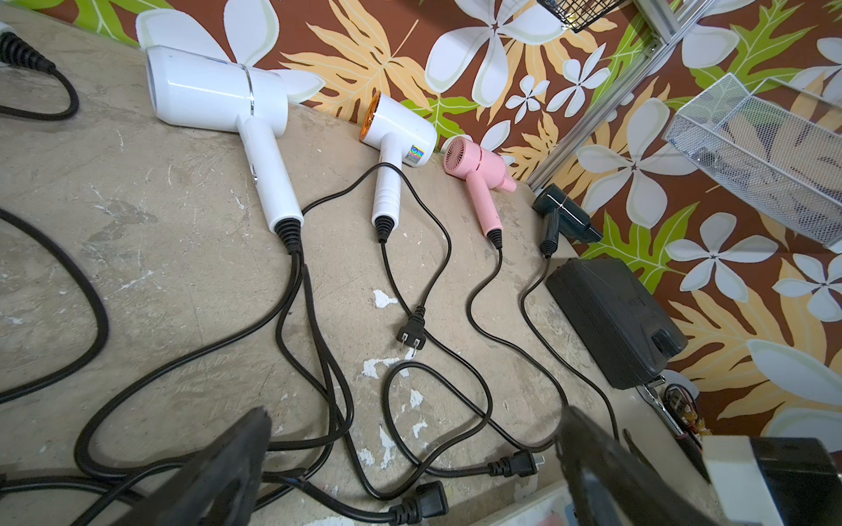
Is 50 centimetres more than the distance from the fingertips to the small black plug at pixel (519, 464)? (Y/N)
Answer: Y
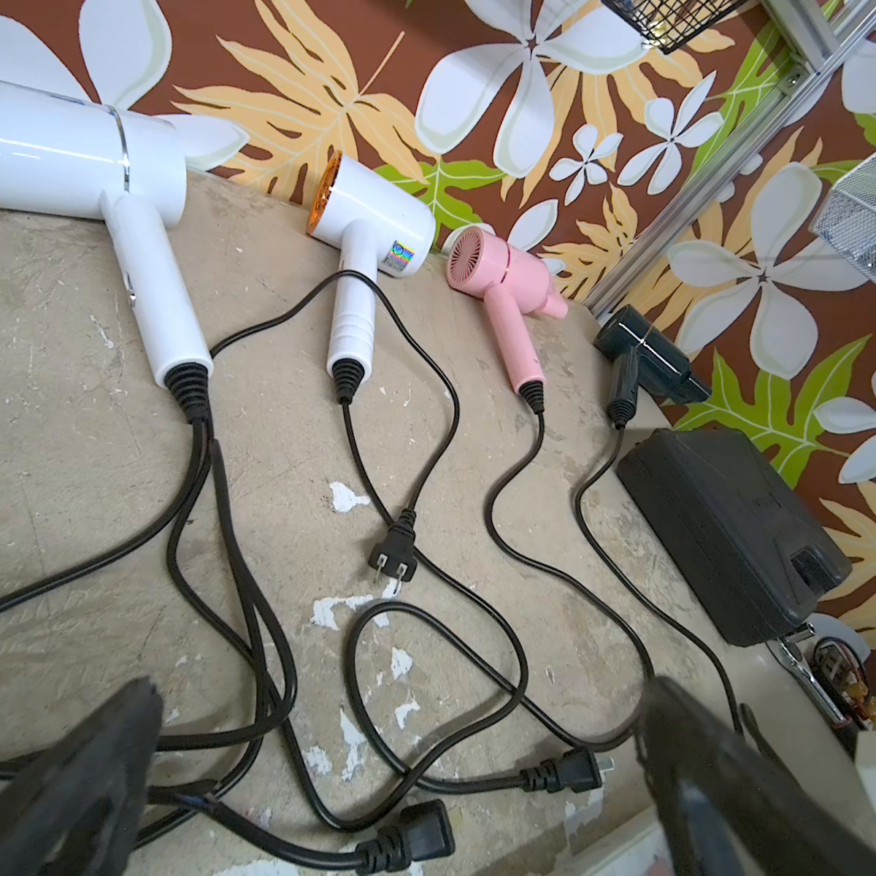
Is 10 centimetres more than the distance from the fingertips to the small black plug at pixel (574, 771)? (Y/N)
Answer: N
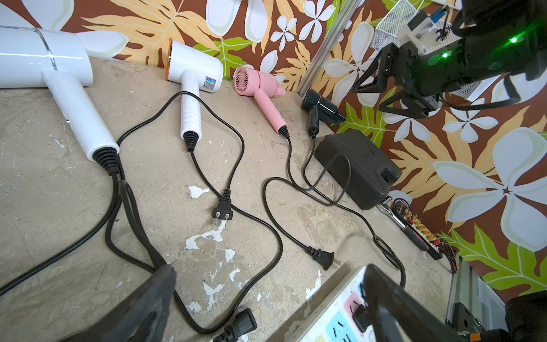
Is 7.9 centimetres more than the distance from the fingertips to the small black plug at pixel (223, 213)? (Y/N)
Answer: N
